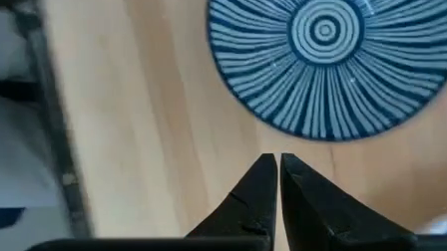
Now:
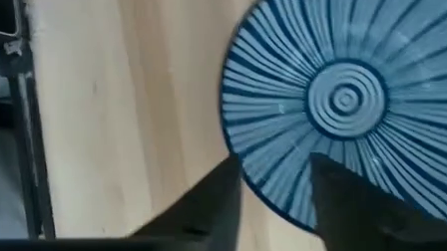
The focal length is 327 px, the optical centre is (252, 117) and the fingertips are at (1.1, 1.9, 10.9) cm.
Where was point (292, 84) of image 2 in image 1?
[275, 19]
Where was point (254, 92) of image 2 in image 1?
[241, 27]
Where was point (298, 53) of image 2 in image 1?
out of view
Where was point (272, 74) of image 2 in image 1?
[256, 10]
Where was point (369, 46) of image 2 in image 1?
out of view
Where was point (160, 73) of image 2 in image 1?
[157, 19]
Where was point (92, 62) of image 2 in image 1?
[96, 16]
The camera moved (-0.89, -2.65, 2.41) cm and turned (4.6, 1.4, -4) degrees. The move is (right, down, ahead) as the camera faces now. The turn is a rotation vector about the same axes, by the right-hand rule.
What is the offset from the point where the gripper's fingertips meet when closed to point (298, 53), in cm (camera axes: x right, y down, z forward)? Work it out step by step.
In image 1: out of view, so can't triangulate
Depth by eye ≈ 16.4 cm
Right of the camera = (x - centre x) * depth / focal length = (298 - 252) * 16.4 / 327 = 2.3 cm
Down from the camera = (y - centre y) * depth / focal length = (53 - 117) * 16.4 / 327 = -3.2 cm
From the fingertips = (right, down, depth) - fingertips = (2.3, -3.2, 16.4) - (1.1, 1.9, 10.9) = (1.2, -5.1, 5.5) cm
Is that point where the fingertips would close? no
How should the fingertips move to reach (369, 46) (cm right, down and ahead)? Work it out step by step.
In image 1: out of view, so can't triangulate
Depth by eye ≈ 16.3 cm
Right of the camera = (x - centre x) * depth / focal length = (369 - 252) * 16.3 / 327 = 5.8 cm
Down from the camera = (y - centre y) * depth / focal length = (46 - 117) * 16.3 / 327 = -3.5 cm
From the fingertips = (right, down, depth) - fingertips = (5.8, -3.5, 16.3) - (1.1, 1.9, 10.9) = (4.7, -5.4, 5.4) cm
Is that point where the fingertips would close? no
